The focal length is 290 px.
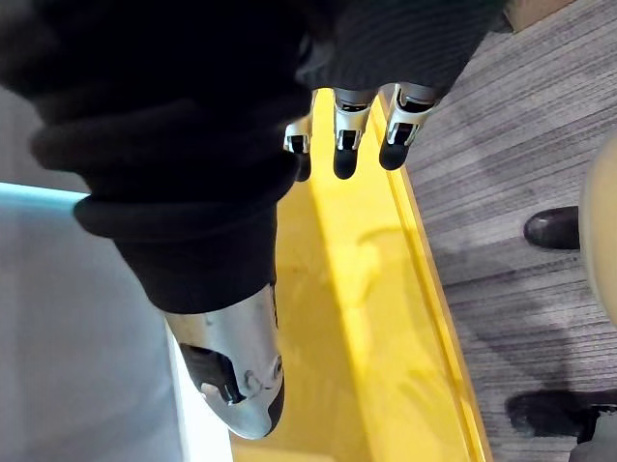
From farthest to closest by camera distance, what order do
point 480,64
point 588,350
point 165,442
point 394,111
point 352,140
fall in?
point 165,442, point 480,64, point 588,350, point 352,140, point 394,111

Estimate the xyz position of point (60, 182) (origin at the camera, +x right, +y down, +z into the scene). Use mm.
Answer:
(-639, -126, 746)

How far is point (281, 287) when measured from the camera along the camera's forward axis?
54.0 cm

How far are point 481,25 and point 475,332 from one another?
0.626m

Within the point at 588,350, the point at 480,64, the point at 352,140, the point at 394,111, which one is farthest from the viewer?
the point at 480,64

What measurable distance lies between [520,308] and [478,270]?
9.4 cm

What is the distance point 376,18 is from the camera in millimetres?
56

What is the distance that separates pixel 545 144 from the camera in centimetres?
53.8

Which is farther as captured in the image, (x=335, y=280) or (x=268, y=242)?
(x=335, y=280)

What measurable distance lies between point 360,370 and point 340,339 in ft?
0.173

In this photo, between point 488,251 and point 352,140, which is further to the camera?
point 488,251

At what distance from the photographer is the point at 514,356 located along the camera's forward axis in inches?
20.99

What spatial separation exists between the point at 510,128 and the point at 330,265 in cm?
43.0

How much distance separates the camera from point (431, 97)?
116mm

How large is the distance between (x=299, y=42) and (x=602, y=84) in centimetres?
70.3

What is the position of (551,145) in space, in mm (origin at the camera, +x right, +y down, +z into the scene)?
(428, -150, 533)

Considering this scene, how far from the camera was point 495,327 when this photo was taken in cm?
55.2

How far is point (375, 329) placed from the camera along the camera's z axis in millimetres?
438

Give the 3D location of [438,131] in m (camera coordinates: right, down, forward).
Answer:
(0.275, -0.210, 0.639)

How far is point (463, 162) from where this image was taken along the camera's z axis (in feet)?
1.990

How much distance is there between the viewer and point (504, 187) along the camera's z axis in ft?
1.853

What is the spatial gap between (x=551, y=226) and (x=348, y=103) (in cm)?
53.3

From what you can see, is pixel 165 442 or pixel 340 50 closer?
pixel 340 50
